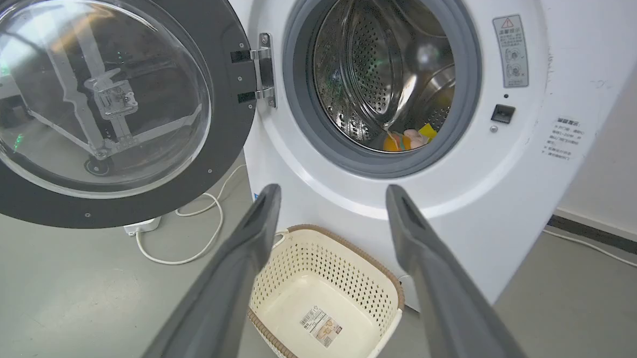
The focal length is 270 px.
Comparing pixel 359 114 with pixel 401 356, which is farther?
pixel 359 114

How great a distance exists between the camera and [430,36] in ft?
2.151

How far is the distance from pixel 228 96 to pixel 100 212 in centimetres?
29.4

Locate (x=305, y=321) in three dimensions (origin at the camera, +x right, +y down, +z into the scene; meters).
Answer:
(-0.029, 0.317, 0.587)

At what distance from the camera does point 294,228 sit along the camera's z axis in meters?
0.617

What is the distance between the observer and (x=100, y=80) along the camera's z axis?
1.106 ft

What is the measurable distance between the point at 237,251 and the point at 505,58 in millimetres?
366

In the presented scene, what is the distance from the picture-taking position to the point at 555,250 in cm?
73.0

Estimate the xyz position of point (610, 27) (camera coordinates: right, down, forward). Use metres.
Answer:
(0.275, -0.143, 0.223)

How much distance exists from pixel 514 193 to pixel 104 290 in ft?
2.978

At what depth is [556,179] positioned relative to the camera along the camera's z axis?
1.000 ft

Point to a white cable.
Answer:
(221, 220)

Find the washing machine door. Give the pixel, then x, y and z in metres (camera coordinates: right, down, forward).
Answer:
(219, 82), at (-0.173, -0.168, 0.466)

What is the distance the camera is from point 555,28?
0.248 m

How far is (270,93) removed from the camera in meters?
0.540

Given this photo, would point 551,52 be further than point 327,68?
No

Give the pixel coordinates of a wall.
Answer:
(629, 147)

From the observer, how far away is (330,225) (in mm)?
611

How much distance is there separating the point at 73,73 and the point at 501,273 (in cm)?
66.3

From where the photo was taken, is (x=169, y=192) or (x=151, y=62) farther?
(x=169, y=192)
